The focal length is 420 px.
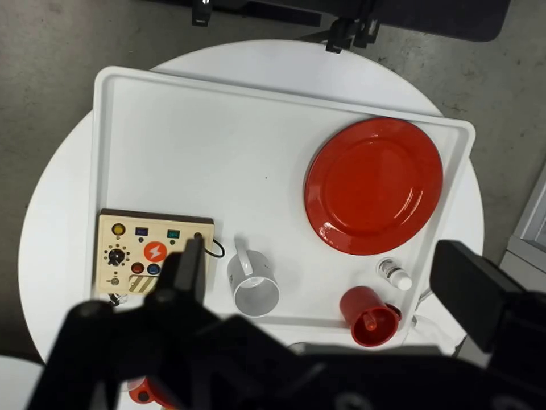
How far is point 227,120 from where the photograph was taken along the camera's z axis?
27.60 inches

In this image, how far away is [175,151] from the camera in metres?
0.701

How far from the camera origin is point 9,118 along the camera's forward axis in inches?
53.73

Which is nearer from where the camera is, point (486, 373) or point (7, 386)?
point (486, 373)

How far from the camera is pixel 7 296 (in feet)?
5.206

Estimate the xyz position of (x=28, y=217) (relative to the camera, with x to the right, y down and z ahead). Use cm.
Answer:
(-42.8, 2.1, 69.7)

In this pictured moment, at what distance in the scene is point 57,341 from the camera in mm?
92

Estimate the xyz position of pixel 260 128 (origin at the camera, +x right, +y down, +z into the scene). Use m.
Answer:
(-0.023, -0.132, 0.717)

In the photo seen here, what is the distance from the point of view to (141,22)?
1.354 m

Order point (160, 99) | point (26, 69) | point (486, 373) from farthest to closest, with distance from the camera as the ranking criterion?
point (26, 69)
point (160, 99)
point (486, 373)

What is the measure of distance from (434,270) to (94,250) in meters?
0.672

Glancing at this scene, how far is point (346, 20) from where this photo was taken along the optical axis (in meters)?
0.567

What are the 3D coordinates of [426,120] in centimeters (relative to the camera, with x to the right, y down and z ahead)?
(26.4, -14.7, 74.9)

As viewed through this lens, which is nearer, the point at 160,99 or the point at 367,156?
the point at 160,99

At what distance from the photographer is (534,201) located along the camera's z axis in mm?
1910

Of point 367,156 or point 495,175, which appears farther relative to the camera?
point 495,175

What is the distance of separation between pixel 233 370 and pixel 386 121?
70.4 centimetres

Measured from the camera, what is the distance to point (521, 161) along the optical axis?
1.870 metres

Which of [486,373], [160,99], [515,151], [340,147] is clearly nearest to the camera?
[486,373]

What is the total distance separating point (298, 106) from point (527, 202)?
1633 mm

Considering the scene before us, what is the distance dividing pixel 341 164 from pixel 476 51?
1.220 metres

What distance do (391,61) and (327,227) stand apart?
3.471 feet
